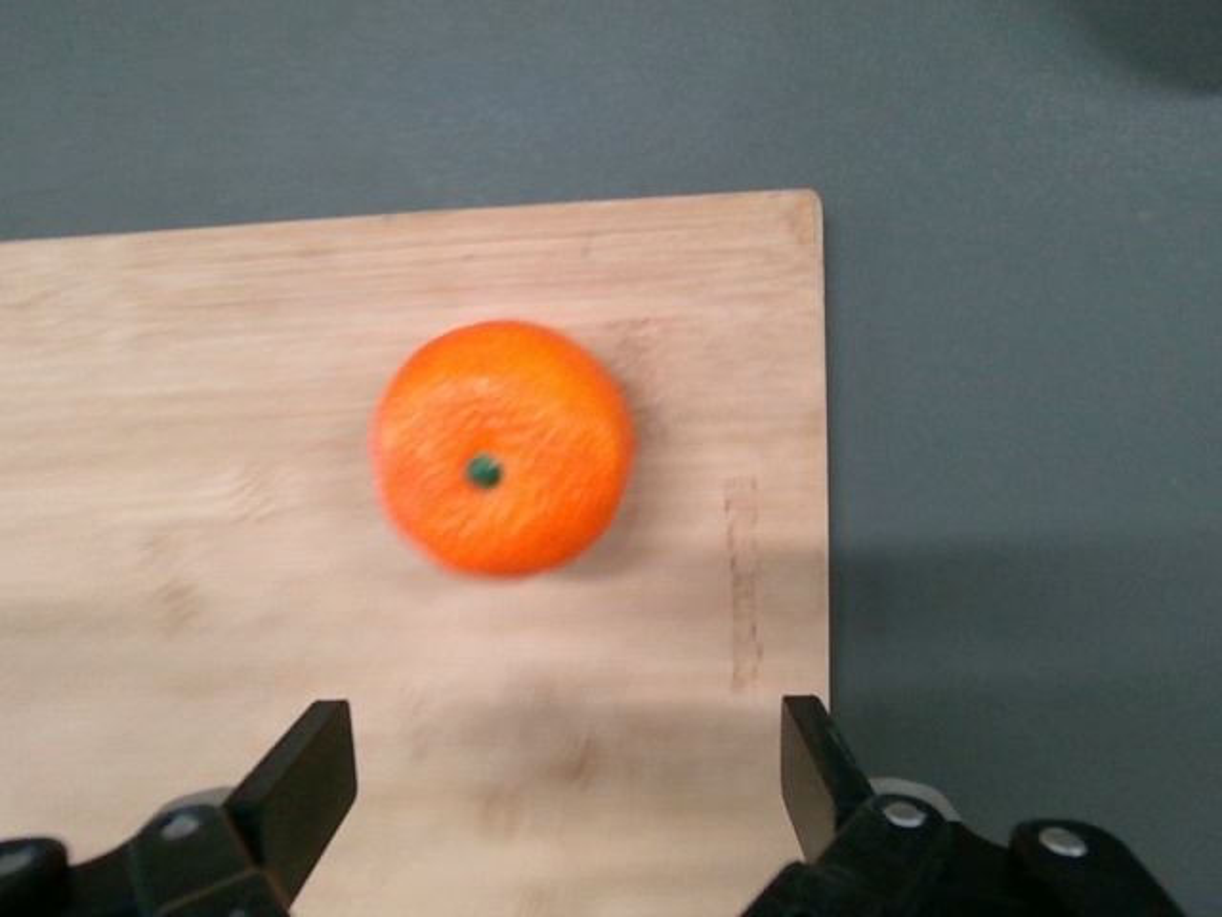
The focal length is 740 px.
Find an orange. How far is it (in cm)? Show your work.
Position in the image: (503, 444)
Endpoints: (373, 447), (634, 447)
Apparent size = 634 - 373 = 261 px
Actual size: about 6.5 cm
Distance = focal length * actual size / apparent size = 740 * 6.5 / 261 = 18.4 cm
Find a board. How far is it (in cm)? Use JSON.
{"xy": [566, 726], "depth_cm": 24.2}
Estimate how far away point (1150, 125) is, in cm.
22.1
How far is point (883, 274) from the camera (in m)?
0.23
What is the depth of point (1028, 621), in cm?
24.3
